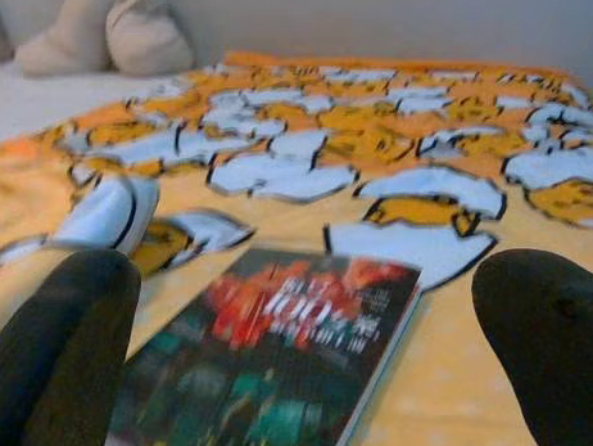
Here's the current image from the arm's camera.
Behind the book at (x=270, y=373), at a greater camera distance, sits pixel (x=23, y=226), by 14 cm.
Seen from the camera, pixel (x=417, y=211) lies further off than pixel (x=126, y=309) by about 41 cm.
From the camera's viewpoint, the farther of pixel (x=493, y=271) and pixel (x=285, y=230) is pixel (x=285, y=230).
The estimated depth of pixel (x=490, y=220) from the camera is 48 cm.
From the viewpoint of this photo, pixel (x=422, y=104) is 92 cm away.
